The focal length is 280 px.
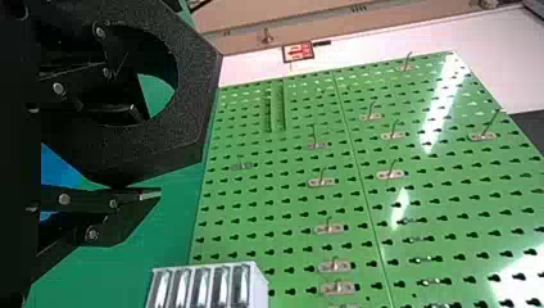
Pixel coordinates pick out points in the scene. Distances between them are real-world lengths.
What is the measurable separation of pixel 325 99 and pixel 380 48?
0.629m

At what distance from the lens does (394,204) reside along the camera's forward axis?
752 millimetres

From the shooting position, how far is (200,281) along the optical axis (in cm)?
54.9

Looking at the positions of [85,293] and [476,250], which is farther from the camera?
[476,250]

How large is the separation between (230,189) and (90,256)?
1.550 ft

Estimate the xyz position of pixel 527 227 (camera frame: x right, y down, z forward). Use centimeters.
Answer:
(60.2, 16.9, 64.8)

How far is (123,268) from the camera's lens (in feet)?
1.640

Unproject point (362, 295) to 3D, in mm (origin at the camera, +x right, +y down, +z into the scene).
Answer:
(201, 315, 621)

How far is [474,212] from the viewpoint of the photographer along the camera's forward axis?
2.275ft

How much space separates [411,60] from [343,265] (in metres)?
0.890

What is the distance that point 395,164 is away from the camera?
825mm

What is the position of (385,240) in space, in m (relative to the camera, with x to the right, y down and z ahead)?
(0.281, 0.211, 0.690)

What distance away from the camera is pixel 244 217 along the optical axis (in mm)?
804

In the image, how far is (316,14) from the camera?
1808 millimetres

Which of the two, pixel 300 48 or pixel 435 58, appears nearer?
pixel 435 58

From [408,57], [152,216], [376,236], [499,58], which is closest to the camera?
[152,216]

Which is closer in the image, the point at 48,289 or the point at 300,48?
the point at 48,289

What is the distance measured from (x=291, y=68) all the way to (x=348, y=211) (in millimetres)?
931

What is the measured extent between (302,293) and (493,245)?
459 millimetres

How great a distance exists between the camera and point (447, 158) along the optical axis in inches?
31.70

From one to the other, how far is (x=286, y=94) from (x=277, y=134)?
213mm

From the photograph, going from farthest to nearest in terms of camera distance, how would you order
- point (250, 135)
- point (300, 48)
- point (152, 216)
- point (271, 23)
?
point (271, 23) → point (300, 48) → point (250, 135) → point (152, 216)

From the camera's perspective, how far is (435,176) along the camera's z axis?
77.6 centimetres
